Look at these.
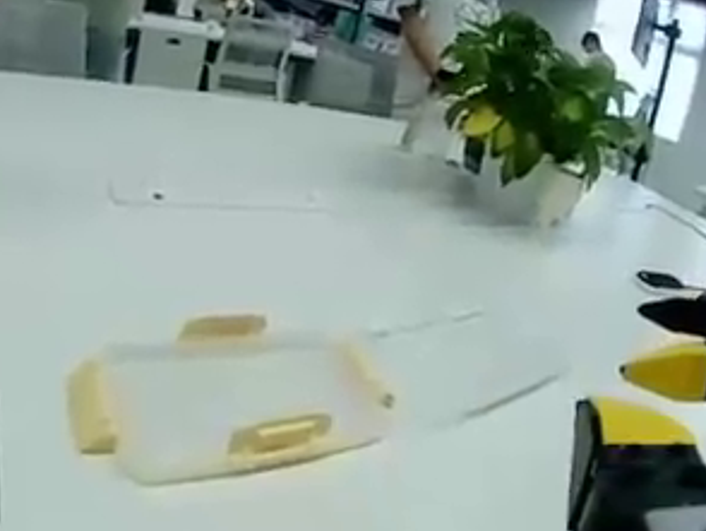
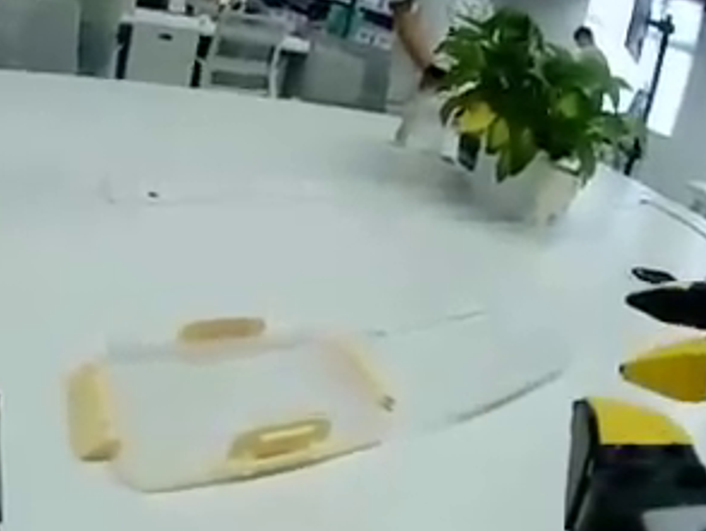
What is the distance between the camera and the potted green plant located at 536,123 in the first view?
72cm
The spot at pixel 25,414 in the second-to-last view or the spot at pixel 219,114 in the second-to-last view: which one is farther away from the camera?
the spot at pixel 219,114 in the second-to-last view
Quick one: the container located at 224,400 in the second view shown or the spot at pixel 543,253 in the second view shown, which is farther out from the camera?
the spot at pixel 543,253 in the second view shown
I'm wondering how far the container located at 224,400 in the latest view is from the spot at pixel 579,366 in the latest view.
34cm
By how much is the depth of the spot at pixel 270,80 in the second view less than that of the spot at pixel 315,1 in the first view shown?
247cm
